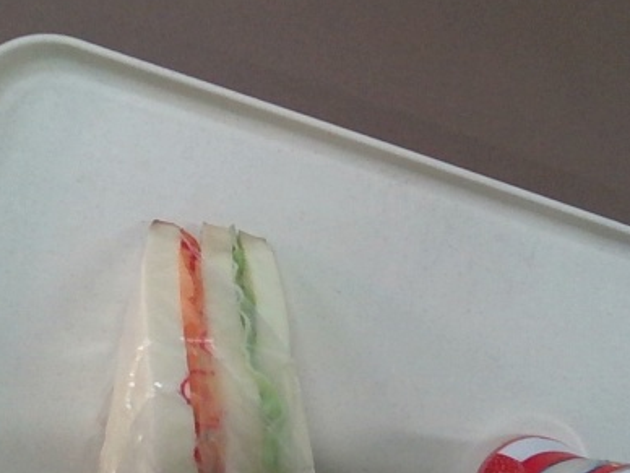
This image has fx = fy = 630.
Operator: How far away does the flat cream-beige rectangular tray located at (23, 213) sit from the point where this was shot?
Robot: ~9.0 inches
Operator: How far is the spot at (69, 355) from where the picture was taken?
Robot: ~8.9 inches
Operator: How far is the spot at (69, 64) from me, looking through this camera?
Robot: ~9.3 inches
Operator: What distance is the spot at (332, 285) from the camera at?
Robot: ~9.8 inches
Operator: the spot at (234, 308) vs the spot at (507, 86), which is further away
Robot: The spot at (507, 86)
Operator: What distance separates the spot at (414, 384) from the camera?
Robot: ~9.9 inches
Operator: Let me know the depth of the spot at (369, 155).
Robot: ~10.1 inches
